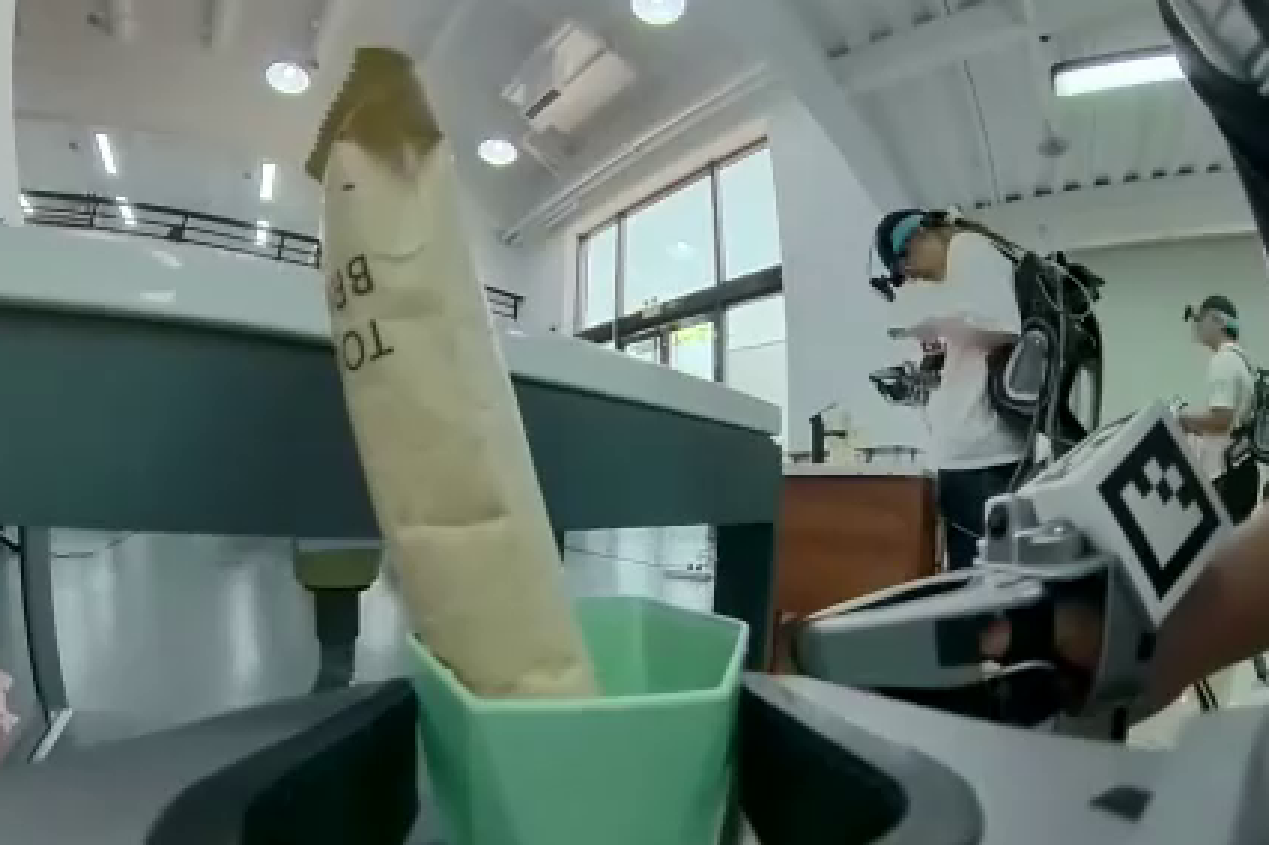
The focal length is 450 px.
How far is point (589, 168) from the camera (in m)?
5.473
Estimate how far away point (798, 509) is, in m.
1.067
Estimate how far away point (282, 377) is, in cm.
15.9
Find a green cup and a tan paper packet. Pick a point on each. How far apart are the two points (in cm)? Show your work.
Green cup: at (577, 825), depth ≈ 7.9 cm
Tan paper packet: at (431, 419), depth ≈ 8.9 cm
Gap across the image ≈ 9.0 cm
Depth gap = 8.9 − 7.9 = 1.0 cm
Straight-line distance = √(gap across the image² + depth gap²) = √(9.0² + 1.0²) = 9.1 cm
